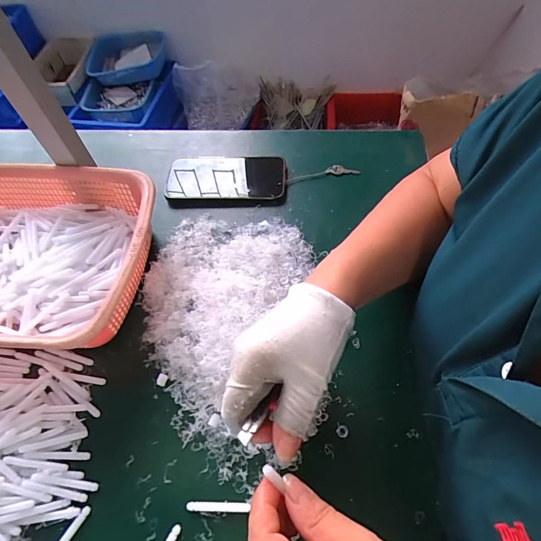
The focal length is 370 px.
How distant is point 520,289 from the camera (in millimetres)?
200

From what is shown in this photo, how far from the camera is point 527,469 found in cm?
17.9

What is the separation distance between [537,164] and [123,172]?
387 mm

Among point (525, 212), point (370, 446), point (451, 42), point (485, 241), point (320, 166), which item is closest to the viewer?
point (525, 212)

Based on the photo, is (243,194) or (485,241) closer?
(485,241)

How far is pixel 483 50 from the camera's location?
1271 millimetres

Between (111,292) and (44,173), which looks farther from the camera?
(44,173)

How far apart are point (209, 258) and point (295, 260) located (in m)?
0.100

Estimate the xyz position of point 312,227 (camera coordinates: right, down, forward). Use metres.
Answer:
(0.052, -0.054, 0.458)

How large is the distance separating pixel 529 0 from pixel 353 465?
5.056 feet

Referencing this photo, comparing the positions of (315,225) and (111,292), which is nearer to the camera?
(111,292)

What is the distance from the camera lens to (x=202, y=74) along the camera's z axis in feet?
3.997

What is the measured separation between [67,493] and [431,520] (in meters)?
0.313

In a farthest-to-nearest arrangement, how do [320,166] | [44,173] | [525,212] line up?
1. [320,166]
2. [44,173]
3. [525,212]

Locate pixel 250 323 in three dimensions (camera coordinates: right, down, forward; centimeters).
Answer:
(-2.0, 5.2, 36.2)

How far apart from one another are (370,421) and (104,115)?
4.140ft

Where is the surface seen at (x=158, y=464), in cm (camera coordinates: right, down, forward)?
(-10.3, 17.8, 33.5)

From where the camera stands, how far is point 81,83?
124.3 cm

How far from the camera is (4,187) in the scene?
45.2cm

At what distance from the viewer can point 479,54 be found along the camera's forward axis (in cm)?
128.1

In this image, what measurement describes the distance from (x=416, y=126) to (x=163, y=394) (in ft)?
2.730

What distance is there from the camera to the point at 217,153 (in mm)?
523

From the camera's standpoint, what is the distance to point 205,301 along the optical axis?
374 mm
